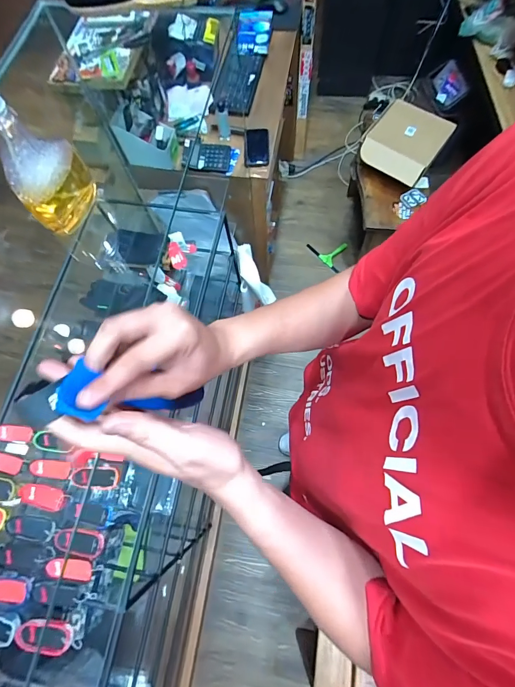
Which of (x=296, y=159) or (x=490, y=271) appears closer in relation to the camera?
(x=490, y=271)

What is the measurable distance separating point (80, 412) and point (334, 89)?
2477mm

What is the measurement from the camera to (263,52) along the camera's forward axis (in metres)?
1.165

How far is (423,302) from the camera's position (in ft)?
0.867

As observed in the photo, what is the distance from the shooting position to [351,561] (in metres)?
0.330

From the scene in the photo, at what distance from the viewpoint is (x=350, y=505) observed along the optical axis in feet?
1.093

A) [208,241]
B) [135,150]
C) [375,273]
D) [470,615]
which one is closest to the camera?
[470,615]

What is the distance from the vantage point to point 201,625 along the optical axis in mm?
1329

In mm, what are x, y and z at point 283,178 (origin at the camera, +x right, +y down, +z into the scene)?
(147, -931, 1923)

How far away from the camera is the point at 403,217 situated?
49.65 inches

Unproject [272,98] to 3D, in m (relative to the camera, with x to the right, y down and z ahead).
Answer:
(0.052, -0.871, 1.200)

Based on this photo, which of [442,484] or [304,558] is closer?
[442,484]

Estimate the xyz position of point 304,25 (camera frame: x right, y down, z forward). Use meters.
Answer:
(0.186, -1.262, 1.334)

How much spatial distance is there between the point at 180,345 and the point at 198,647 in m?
1.517

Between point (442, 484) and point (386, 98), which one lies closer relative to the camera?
point (442, 484)

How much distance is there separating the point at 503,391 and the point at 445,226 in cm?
14.7

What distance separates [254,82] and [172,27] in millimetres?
281

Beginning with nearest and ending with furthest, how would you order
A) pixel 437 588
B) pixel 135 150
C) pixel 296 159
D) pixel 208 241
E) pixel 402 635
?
pixel 437 588 < pixel 402 635 < pixel 135 150 < pixel 208 241 < pixel 296 159

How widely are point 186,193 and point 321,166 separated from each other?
1.195 m

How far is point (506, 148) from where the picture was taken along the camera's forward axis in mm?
237

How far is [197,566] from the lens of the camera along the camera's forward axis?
1374mm

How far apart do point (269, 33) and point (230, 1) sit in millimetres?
222

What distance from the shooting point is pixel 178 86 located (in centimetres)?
109.6
